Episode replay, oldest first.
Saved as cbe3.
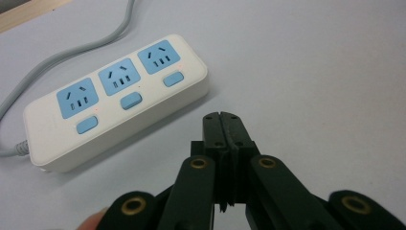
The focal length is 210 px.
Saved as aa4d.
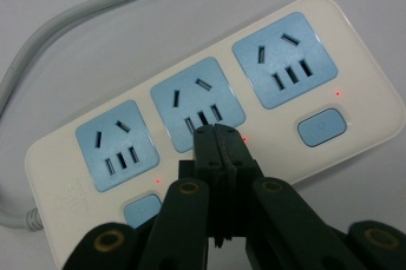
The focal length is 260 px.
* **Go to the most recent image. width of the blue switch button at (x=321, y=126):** 1.1 cm
